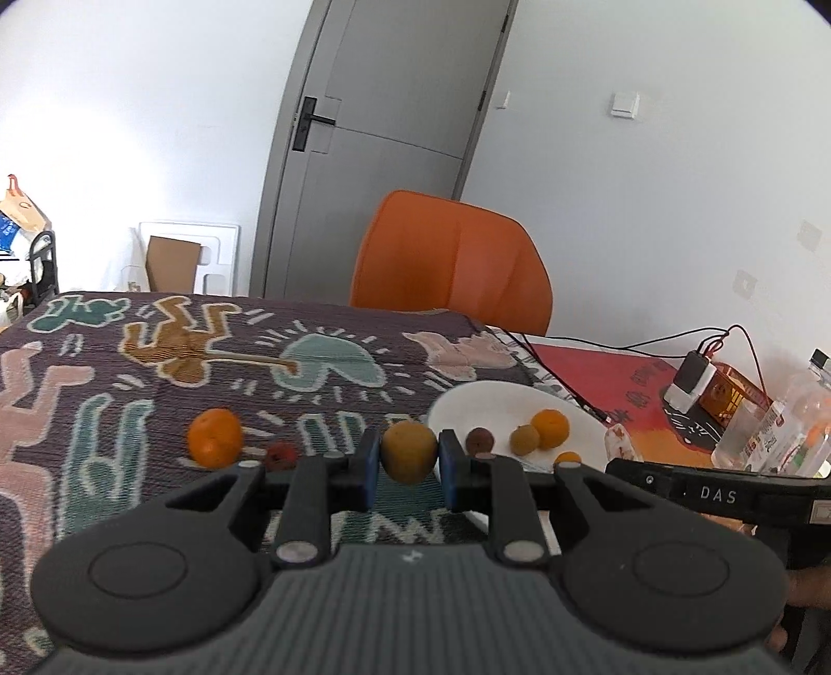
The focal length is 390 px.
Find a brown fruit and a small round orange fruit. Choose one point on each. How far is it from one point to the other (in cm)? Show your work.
Brown fruit: at (408, 444), depth: about 13.2 cm
Small round orange fruit: at (214, 434), depth: about 22.5 cm
Gap across the image: about 13.0 cm
Depth gap = 22.5 - 13.2 = 9.3 cm
Total distance = sqrt(gap across the image^2 + depth gap^2) = sqrt(13.0^2 + 9.3^2) = 16.0 cm
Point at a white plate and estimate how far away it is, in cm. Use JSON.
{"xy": [497, 406], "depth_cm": 35.8}
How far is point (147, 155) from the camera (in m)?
1.15
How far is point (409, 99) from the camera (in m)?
1.42
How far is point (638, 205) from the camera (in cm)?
87.3
